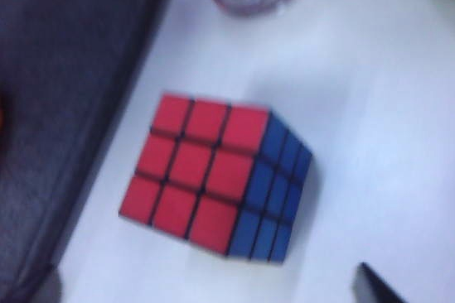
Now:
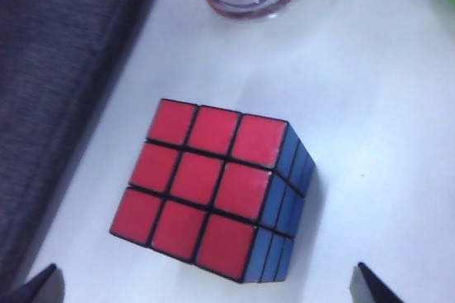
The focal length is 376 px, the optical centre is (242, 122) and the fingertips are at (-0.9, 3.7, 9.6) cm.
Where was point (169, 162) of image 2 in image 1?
[168, 151]
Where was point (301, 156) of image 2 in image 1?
[292, 145]
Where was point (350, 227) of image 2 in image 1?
[345, 214]
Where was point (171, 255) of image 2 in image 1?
[169, 232]
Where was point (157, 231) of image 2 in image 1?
[157, 212]
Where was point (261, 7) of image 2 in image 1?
[263, 6]
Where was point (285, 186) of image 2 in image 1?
[274, 172]
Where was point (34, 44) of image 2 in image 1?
[63, 49]
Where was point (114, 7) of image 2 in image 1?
[132, 13]
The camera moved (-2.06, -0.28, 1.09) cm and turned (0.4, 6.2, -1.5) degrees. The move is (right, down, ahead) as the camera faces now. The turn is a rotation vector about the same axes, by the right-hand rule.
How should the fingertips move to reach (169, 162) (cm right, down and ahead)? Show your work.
In image 1: (168, 151)
Lens distortion: small
Without the rotation = (168, 151) rotated by (-0.4, -6.2, 1.5) degrees = (124, 152)
Parallax in x = 124 - 169 = -45 px
Pixels from centre = 124 - 242 = -118 px
Depth = (focal length · move right - pixels from centre · move ahead) / parallax = (376 · (-2.06) - (-118) · 1.09) / (-45) = (-774.56 - (-128.62)) / (-45) = -645.94 / (-45) = 14.4 cm
Right of the camera = (x - centre x) · depth / focal length = (169 - 242) · 14.4 / 376 = -2.8 cm
Down from the camera = (y - centre y) · depth / focal length = (162 - 122) · 14.4 / 376 = 1.5 cm
Offset = (right, down, depth) - fingertips = (-2.8, 1.5, 14.4) - (-0.9, 3.7, 9.6) = (-1.9, -2.2, 4.8) cm
Between the fingers? no
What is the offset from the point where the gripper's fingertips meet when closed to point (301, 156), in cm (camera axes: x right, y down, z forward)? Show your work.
In image 1: (292, 145)
Lens distortion: small
Without the rotation = (292, 145) rotated by (-0.4, -6.2, 1.5) degrees = (250, 148)
Parallax in x = 250 - 301 = -51 px
Pixels from centre = 250 - 242 = 8 px
Depth = (focal length · move right - pixels from centre · move ahead) / parallax = (376 · (-2.06) - 8 · 1.09) / (-51) = (-774.56 - 8.72) / (-51) = -783.28 / (-51) = 15.4 cm
Right of the camera = (x - centre x) · depth / focal length = (301 - 242) · 15.4 / 376 = 2.4 cm
Down from the camera = (y - centre y) · depth / focal length = (156 - 122) · 15.4 / 376 = 1.4 cm
Offset = (right, down, depth) - fingertips = (2.4, 1.4, 15.4) - (-0.9, 3.7, 9.6) = (3.3, -2.3, 5.8) cm
Between the fingers? no
